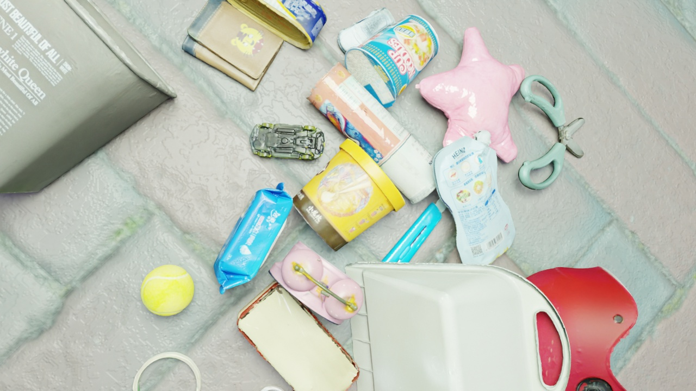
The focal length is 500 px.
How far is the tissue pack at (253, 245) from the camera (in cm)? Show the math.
Edge pixels: (283, 183), (220, 292)
Real size across the view ≈ 16.6 cm
Apparent size = √((283 − 220)² + (292 − 183)²) = 126 px
Depth = focal length × real size ÷ apparent size = 500 × 16.6 ÷ 126 = 65.9 cm
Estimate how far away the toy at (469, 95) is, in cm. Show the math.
Edge pixels: (470, 27), (508, 162)
Real size across the view ≈ 20.3 cm
Apparent size = √((508 − 470)² + (162 − 27)²) = 140 px
Depth = focal length × real size ÷ apparent size = 500 × 20.3 ÷ 140 = 72.5 cm
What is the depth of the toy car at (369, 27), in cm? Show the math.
Edge pixels: (338, 45), (391, 13)
Real size across the view ≈ 8.9 cm
Apparent size = √((391 − 338)² + (45 − 13)²) = 62 px
Depth = focal length × real size ÷ apparent size = 500 × 8.9 ÷ 62 = 71.8 cm
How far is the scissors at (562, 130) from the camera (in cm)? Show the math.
Edge pixels: (541, 75), (540, 189)
Real size across the view ≈ 17.1 cm
Apparent size = √((541 − 540)² + (189 − 75)²) = 114 px
Depth = focal length × real size ÷ apparent size = 500 × 17.1 ÷ 114 = 75.0 cm
